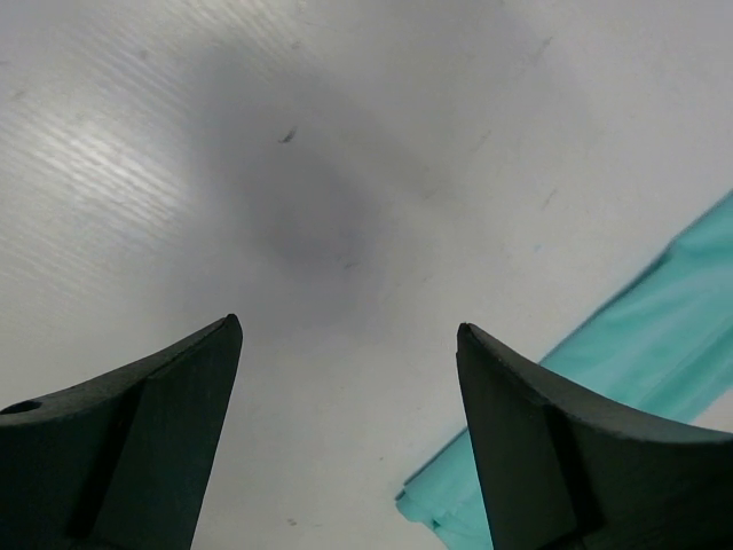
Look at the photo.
The remaining forward travel before the fingers are even with the teal cloth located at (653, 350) is 9.8 cm.
Relative to my fingers, the teal cloth is on my right.
